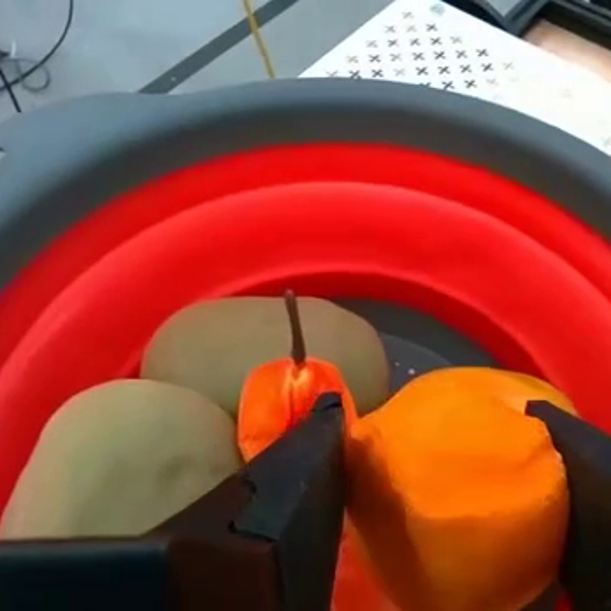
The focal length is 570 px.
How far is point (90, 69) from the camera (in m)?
1.701
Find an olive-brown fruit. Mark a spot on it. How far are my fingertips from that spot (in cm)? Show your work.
Where the fingertips would meet: at (434, 421), depth: about 11.0 cm
Olive-brown fruit: at (134, 453), depth: about 11.0 cm
Forward = object depth - fingertip depth = 11.0 - 11.0 = 0.0 cm
Right of the fingertips: about -5.8 cm
Down from the fingertips: about 0.7 cm
Total distance = sqrt(forward^2 + right^2 + down^2) = sqrt(0.0^2 + (-5.8)^2 + 0.7^2) = 5.8 cm
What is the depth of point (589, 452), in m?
0.082
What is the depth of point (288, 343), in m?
0.152
